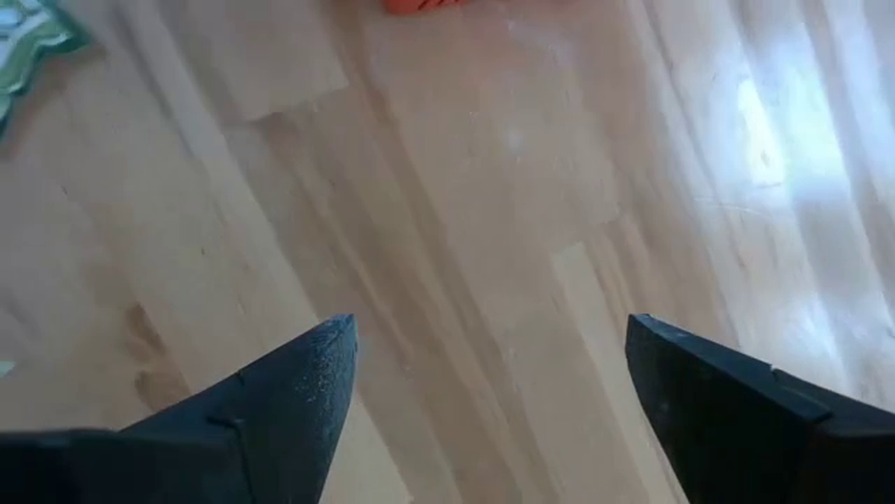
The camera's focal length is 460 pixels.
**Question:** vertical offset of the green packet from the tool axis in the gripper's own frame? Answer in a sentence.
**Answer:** Seen from the wrist camera, the green packet sits off the gripper axis vertically, at 6.9 centimetres up.

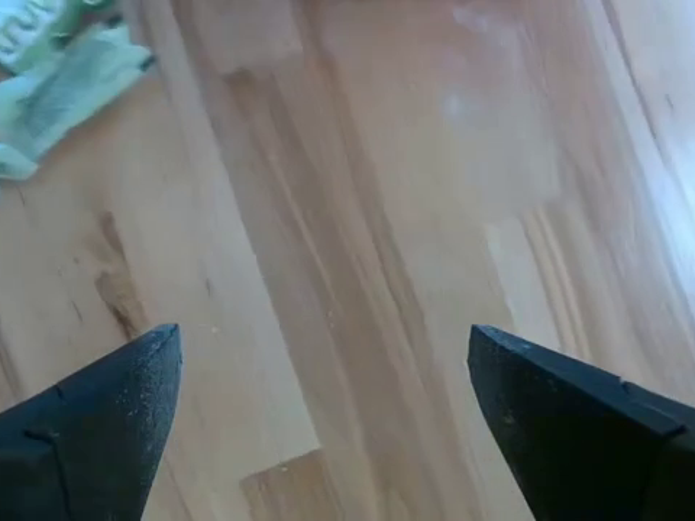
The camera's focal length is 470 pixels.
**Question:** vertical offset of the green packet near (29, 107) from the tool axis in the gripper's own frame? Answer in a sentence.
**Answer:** Seen from the wrist camera, the green packet near (29, 107) sits off the gripper axis vertically, at 4.9 centimetres up.

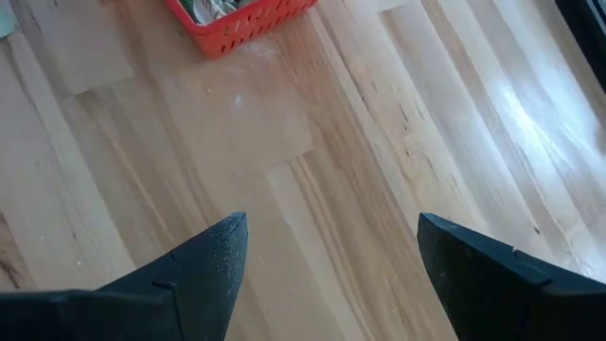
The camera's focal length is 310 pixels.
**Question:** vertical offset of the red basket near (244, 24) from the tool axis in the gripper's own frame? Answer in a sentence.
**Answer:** Seen from the wrist camera, the red basket sits off the gripper axis vertically, at 7.3 centimetres up.

